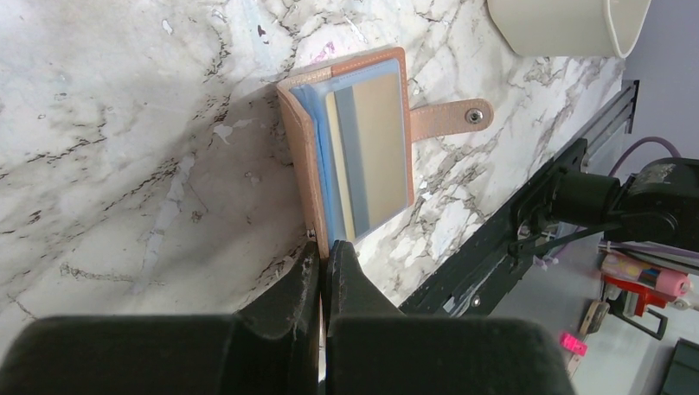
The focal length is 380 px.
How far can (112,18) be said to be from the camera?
0.125 metres

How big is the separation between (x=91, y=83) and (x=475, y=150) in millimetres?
268

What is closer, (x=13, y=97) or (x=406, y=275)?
(x=13, y=97)

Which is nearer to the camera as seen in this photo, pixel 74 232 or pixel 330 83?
pixel 74 232

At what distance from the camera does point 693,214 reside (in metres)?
0.333

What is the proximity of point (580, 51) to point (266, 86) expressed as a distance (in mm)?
232

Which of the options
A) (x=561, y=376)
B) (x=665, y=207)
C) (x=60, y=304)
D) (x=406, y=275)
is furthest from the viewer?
(x=665, y=207)

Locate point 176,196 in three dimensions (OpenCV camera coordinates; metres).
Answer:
(-0.071, 0.000, 0.153)

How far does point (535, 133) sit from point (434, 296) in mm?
206

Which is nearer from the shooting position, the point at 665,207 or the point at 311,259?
the point at 311,259

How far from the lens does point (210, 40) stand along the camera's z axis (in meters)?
0.149

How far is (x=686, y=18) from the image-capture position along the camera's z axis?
517 millimetres

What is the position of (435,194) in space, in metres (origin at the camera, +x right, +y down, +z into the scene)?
(0.066, -0.003, 0.286)

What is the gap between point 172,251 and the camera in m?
0.158

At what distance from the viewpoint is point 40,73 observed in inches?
4.57

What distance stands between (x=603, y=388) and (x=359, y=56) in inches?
109.29

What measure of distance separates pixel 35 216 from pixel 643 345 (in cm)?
303.1

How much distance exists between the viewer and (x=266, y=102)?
172 mm

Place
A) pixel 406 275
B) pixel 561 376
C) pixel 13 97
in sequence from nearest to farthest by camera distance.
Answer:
1. pixel 561 376
2. pixel 13 97
3. pixel 406 275

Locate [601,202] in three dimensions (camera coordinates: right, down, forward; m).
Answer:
(0.267, 0.005, 0.394)

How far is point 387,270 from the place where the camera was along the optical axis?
0.268 metres

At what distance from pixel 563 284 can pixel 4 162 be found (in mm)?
682

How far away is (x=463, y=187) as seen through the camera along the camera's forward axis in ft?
1.027
